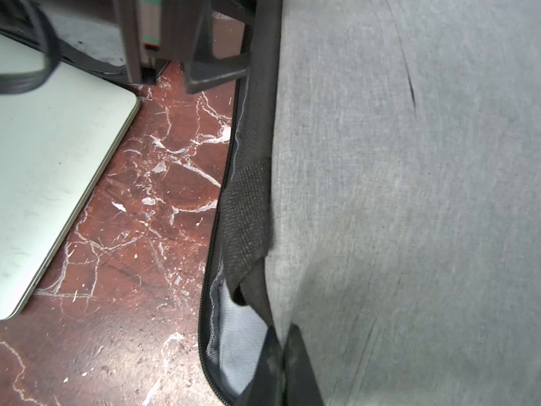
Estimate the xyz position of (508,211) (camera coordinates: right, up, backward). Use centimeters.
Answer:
(12.9, -0.4, -13.0)

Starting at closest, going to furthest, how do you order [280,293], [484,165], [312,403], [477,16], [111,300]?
[312,403], [280,293], [484,165], [477,16], [111,300]

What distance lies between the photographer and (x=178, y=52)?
105 mm

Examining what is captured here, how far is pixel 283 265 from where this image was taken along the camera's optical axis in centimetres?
10.3

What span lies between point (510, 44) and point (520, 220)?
113 mm

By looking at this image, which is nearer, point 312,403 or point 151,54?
point 312,403

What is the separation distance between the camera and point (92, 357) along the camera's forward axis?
22.2cm

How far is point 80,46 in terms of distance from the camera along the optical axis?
24.7 centimetres

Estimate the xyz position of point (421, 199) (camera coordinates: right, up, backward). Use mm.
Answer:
(75, 2, -120)

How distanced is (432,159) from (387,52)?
0.195ft

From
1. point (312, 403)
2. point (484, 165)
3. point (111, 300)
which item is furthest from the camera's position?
point (111, 300)

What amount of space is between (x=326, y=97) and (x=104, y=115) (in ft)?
0.756

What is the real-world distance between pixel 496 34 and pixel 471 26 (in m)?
0.020

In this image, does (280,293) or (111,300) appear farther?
(111,300)

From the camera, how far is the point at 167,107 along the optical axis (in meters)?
0.262

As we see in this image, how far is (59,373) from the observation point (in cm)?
22.1

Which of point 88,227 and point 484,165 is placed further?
point 88,227

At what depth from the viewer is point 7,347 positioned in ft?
0.742

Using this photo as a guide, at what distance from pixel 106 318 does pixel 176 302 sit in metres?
0.061

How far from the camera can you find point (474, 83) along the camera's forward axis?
14.1 cm

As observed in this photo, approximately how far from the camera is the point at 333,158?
0.374 ft

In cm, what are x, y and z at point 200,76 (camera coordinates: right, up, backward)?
(-3.4, 5.8, -12.4)

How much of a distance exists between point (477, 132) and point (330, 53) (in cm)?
9.1
